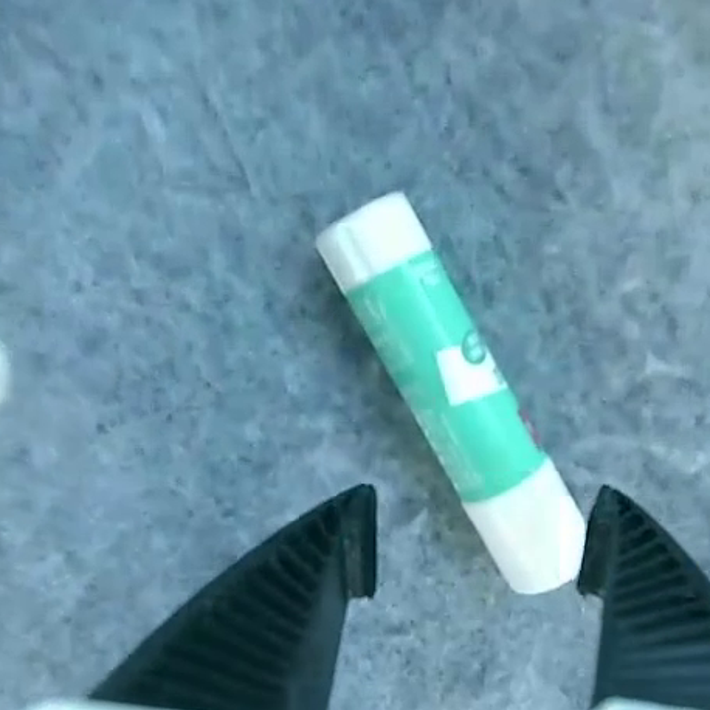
> Length of the glue stick (longest side)?
(A) 3 inches
(B) 6 inches
A
> How far from the camera would you say the glue stick is?
(A) 13 inches
(B) 3 inches
(C) 8 inches
(D) 5 inches
D
